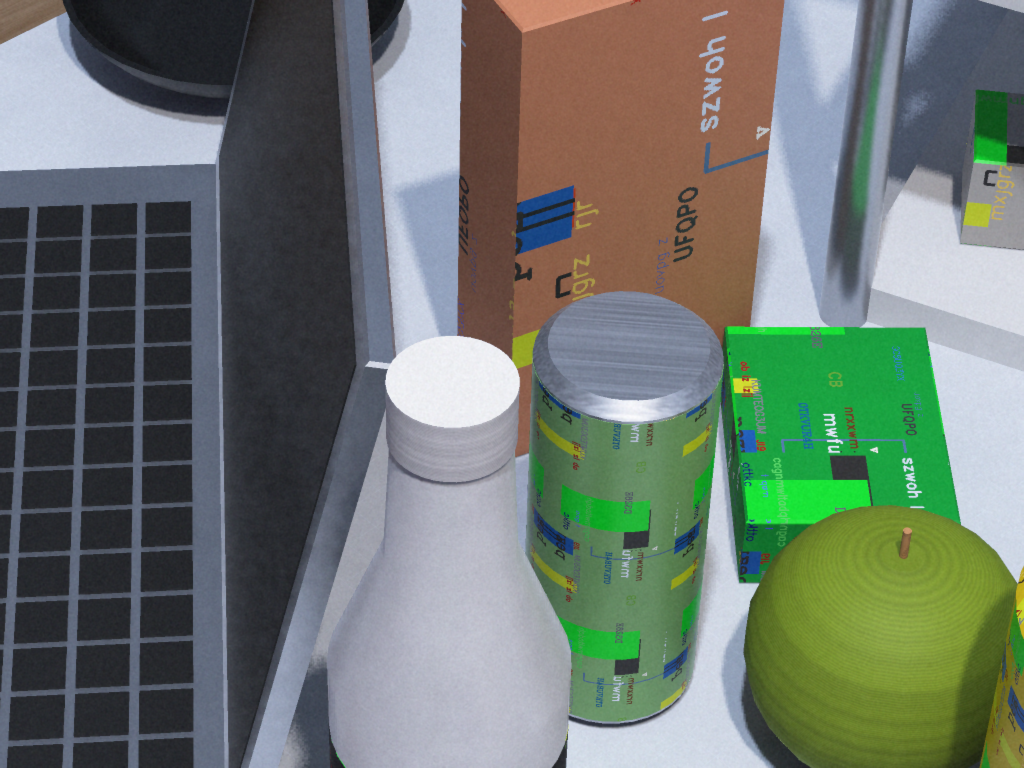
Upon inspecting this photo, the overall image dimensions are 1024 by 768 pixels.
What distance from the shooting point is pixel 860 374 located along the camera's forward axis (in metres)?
0.95

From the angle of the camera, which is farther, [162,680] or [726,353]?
[726,353]

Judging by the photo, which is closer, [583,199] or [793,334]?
[583,199]

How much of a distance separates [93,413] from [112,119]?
0.17 metres

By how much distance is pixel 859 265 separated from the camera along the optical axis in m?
0.99

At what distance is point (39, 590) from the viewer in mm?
894

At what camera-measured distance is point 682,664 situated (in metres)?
0.87

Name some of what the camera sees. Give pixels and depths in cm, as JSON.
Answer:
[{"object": "box", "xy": [827, 430], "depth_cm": 93.2}]

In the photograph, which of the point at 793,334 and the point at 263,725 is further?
the point at 793,334

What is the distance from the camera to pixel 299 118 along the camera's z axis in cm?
85.7

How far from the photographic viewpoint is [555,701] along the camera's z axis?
70.2cm

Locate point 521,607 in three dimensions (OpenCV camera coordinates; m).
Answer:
(0.002, 0.053, 0.686)

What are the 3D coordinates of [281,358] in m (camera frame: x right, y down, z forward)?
(-0.066, -0.007, 0.833)

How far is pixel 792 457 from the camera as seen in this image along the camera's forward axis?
36.32 inches

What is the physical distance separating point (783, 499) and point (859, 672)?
0.11m

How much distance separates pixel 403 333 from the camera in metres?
1.00

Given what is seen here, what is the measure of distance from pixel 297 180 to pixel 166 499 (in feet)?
0.44

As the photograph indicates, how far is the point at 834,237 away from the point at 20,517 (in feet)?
0.95
